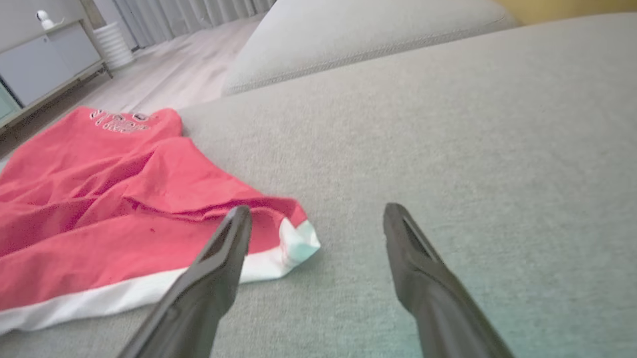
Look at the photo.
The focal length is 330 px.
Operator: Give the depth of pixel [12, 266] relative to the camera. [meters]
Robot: approximately 0.187 meters
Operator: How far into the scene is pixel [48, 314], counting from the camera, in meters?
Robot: approximately 0.185 meters
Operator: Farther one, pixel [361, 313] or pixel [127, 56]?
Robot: pixel [127, 56]
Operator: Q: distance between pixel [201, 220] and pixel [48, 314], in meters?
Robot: approximately 0.105 meters
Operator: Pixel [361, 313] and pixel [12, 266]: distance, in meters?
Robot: approximately 0.207 meters
